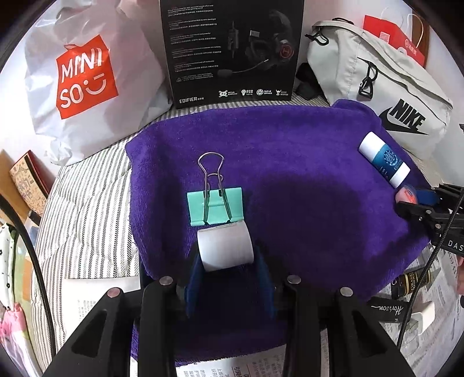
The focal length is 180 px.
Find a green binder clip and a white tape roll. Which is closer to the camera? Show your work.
Green binder clip: pixel (221, 206), depth ≈ 13.3 cm
White tape roll: pixel (224, 246), depth ≈ 10.2 cm
Comparison: 10.2 < 13.3
Answer: white tape roll
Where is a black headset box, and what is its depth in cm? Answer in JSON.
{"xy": [229, 50], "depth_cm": 18.9}
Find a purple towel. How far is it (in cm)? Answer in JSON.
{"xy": [316, 202], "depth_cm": 14.8}
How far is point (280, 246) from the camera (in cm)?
12.7
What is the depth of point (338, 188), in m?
0.16
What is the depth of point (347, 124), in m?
0.20
